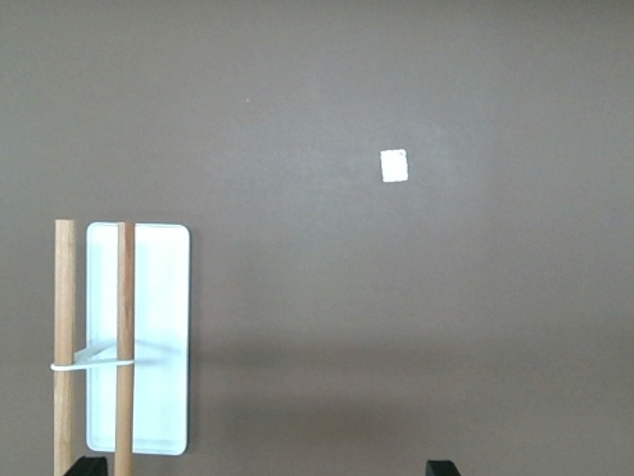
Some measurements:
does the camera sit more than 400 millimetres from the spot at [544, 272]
Yes
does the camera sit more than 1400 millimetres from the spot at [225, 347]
No
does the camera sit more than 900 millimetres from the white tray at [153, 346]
No
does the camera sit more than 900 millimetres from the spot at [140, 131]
No
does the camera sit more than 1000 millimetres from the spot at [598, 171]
No
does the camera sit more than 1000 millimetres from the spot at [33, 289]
No
